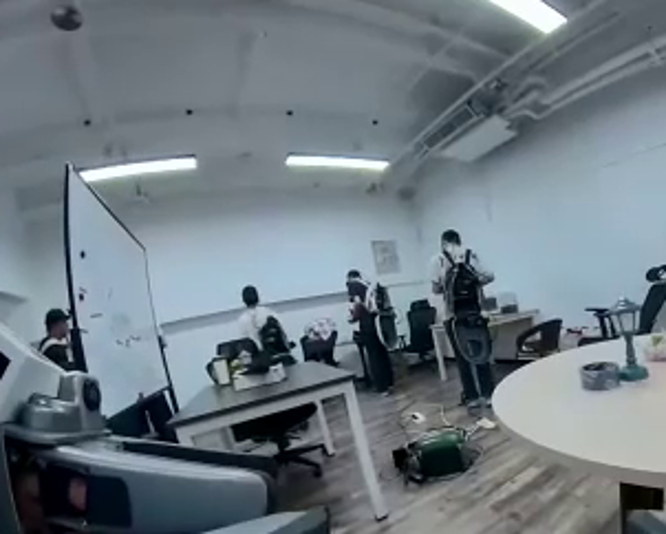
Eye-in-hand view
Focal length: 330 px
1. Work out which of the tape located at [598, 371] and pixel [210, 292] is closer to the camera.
the tape located at [598, 371]
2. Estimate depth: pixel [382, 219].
5.66 m
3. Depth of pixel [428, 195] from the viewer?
5.62 m
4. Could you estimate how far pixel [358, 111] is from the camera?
4.24 m
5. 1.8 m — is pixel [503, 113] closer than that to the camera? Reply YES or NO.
NO
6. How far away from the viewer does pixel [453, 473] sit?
1.63 m
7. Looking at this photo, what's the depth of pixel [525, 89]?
2.99 m
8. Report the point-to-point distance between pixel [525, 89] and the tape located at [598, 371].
3.50 m
